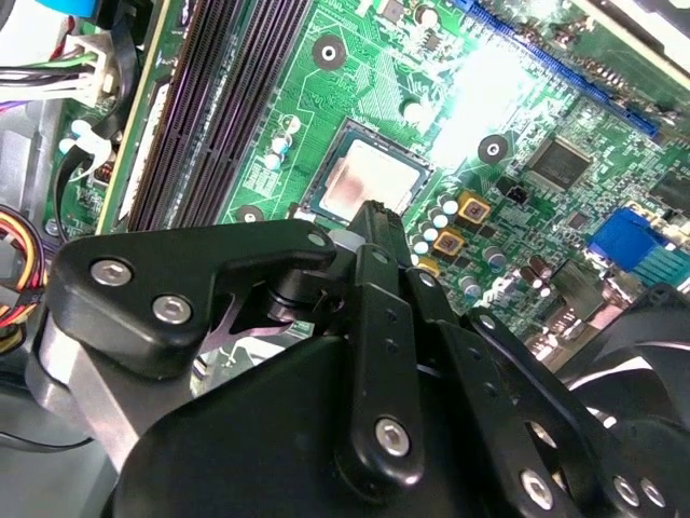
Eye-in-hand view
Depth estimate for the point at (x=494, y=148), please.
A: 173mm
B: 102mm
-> A: 173mm
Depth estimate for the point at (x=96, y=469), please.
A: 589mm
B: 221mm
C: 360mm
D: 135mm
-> B: 221mm
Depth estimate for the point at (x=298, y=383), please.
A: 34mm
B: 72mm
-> B: 72mm
